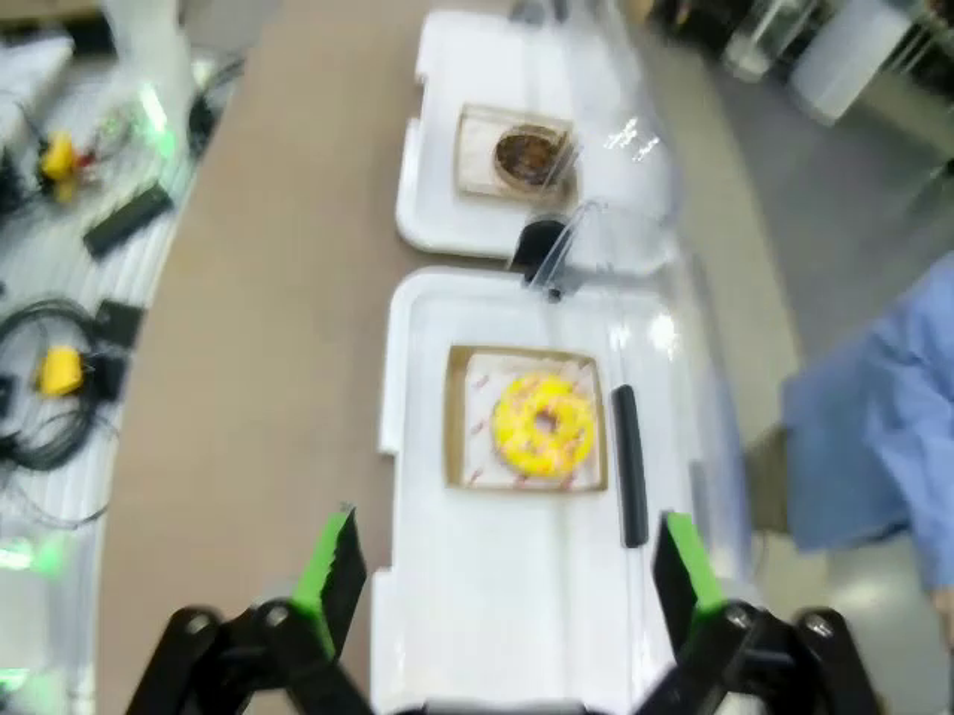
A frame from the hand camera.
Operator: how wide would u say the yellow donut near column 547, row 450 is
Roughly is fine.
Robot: 4 inches
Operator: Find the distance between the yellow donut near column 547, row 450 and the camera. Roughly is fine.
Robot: 18 inches
